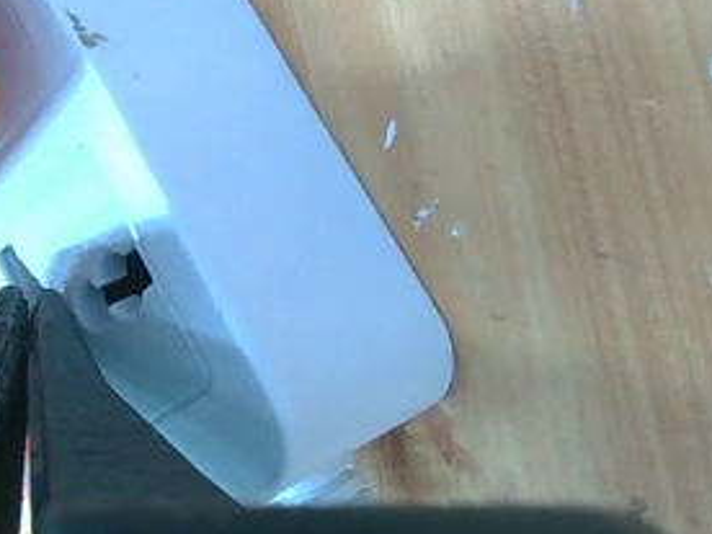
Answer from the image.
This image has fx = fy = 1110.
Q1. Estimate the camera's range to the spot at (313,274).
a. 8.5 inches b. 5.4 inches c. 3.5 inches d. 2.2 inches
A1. b

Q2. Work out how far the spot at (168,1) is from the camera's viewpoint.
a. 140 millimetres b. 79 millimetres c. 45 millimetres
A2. a

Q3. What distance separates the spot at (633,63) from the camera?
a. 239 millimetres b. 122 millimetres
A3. b

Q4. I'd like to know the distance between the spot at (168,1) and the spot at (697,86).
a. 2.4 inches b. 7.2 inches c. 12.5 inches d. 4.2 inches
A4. a

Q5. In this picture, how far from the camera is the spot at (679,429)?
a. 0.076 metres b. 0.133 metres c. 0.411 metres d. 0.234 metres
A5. b

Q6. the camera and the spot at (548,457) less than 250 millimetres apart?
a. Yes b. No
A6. a

